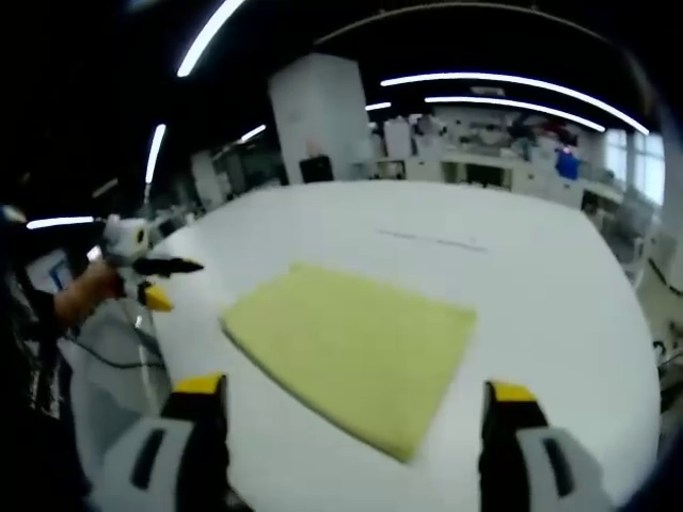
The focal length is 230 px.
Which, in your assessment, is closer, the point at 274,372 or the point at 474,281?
the point at 274,372

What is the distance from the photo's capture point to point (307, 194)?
3.382 ft

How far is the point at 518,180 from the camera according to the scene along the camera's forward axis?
158.2cm

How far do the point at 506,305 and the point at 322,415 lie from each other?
0.29 metres

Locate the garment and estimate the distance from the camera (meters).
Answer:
(352,352), 0.272 meters

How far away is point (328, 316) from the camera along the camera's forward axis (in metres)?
0.33

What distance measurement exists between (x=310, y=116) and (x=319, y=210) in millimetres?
2567

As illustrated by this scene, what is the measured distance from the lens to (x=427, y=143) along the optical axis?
6.555 ft

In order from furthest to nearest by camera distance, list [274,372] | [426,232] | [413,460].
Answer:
[426,232], [274,372], [413,460]

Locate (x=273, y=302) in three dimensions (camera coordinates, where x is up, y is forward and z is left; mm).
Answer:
(-48, 383, 136)

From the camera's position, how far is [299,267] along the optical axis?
0.46m

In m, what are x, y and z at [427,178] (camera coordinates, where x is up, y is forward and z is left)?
(1.067, 2.214, -0.849)

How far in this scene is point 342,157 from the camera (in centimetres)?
280.6

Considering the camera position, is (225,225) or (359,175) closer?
(225,225)

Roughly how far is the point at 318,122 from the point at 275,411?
3.13 metres

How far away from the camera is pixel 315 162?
8.092 feet

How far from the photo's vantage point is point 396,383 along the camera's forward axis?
22.5 centimetres

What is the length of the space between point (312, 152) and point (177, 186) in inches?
118.50
